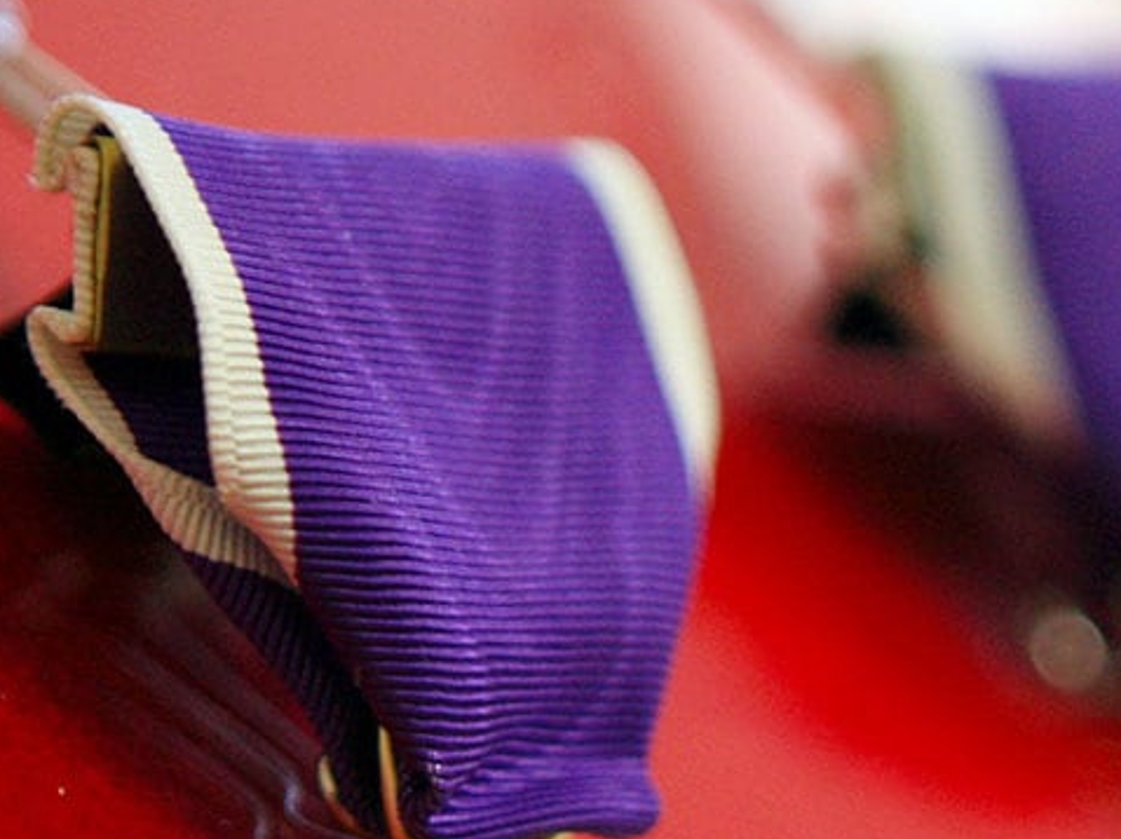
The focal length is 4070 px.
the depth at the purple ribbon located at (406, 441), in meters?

That's 0.169 meters.

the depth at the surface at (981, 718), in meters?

That's 0.203 meters.

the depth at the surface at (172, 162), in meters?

That's 0.164 meters.

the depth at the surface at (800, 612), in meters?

That's 0.201 meters.

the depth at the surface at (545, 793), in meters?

That's 0.169 meters.

